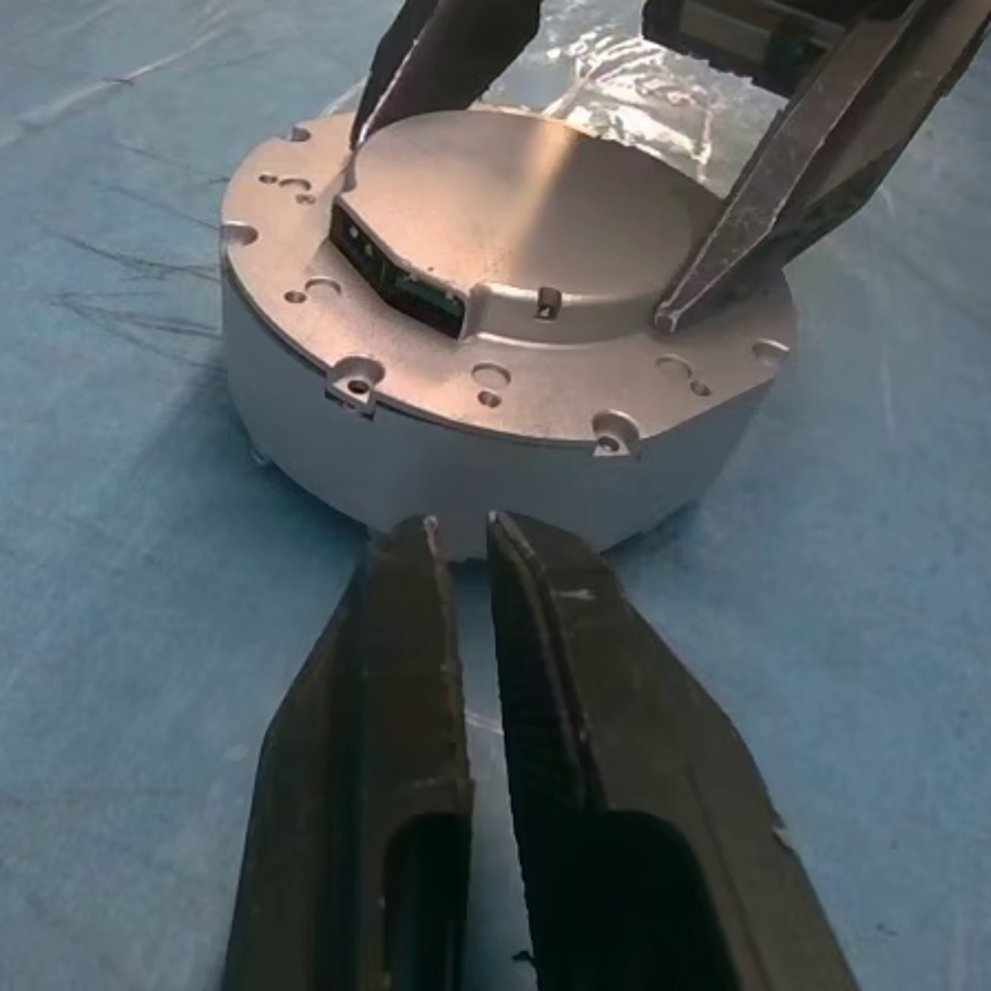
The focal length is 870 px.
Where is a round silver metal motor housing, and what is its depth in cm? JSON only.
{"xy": [472, 370], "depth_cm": 11.9}
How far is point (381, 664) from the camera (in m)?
0.071
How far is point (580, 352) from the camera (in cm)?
12.3
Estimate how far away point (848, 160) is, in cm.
12.2
